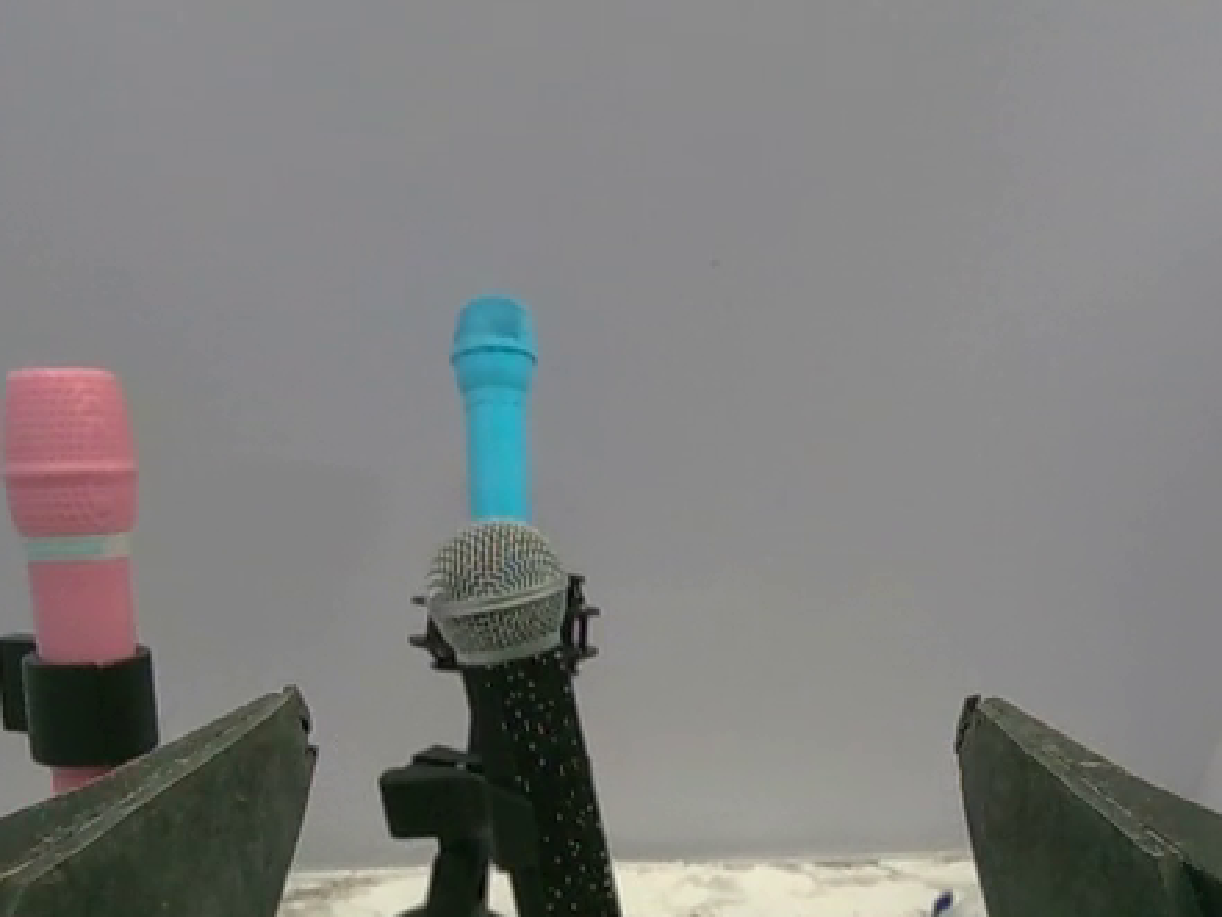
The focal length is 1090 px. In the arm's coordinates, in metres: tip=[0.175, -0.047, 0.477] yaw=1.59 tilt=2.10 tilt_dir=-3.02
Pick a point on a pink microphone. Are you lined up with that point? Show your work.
Pink microphone: pixel (81, 707)
Going straight down, the gripper lands: below the picture
Error right in the picture ~ -0.193 m
Error up in the picture ~ 0.227 m
Picture right, in the arm's axes = (cos(yaw), sin(yaw)) = (cos(1.59), sin(1.59)) = (-0.019, 1.000)
Picture up, in the arm's axes = (-sin(yaw), cos(yaw)) = (-1.000, -0.019)
Move = error right * picture right + error up * picture up = -0.193 * (-0.019, 1.000) + 0.227 * (-1.000, -0.019) = (-0.223, -0.197) m
Target = tip + move = (0.175, -0.047) + (-0.223, -0.197) = (-0.048, -0.244) m
Distance to move = sqrt((-0.223)**2 + (-0.197)**2) = 0.298 m
Lined up (within 0.02 m)? 0.298 >= 0.02, so no
